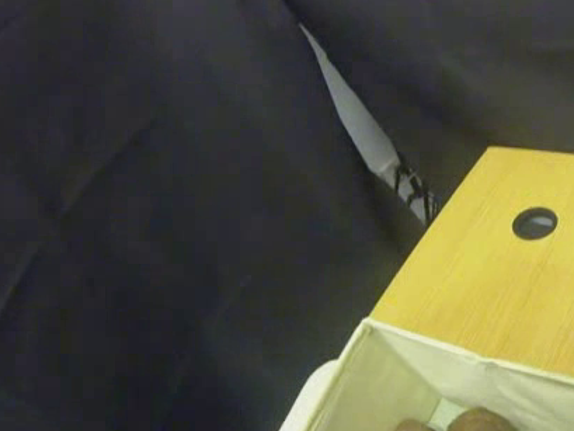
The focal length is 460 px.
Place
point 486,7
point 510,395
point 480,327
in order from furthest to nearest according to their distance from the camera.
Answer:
point 486,7
point 480,327
point 510,395

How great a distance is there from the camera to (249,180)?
2.973ft

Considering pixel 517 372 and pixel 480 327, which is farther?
pixel 480 327

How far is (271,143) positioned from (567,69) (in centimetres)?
55.6

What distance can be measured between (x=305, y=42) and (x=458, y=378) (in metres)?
0.827

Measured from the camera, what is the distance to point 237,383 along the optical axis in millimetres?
945

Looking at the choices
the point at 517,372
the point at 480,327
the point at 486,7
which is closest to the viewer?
the point at 517,372

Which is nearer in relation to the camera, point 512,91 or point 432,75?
point 512,91

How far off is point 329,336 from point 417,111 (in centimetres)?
60.8

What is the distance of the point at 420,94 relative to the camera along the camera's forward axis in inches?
30.76

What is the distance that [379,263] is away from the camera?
1.086m

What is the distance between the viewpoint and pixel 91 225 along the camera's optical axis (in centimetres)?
76.9

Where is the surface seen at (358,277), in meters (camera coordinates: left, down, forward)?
(-0.168, 0.166, 1.064)

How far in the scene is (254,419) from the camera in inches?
37.99

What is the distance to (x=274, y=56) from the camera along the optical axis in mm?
882

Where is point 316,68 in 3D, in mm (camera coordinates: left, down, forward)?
(-32, -353, 930)

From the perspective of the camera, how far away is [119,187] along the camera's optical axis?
0.789 meters

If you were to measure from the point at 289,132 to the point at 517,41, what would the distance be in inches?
18.99

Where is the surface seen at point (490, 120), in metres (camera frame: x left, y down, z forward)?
(-0.307, -0.191, 0.688)

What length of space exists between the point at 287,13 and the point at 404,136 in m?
0.402

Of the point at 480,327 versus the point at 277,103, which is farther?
the point at 277,103

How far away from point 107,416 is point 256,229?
1.673ft

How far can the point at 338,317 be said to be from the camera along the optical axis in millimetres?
1054
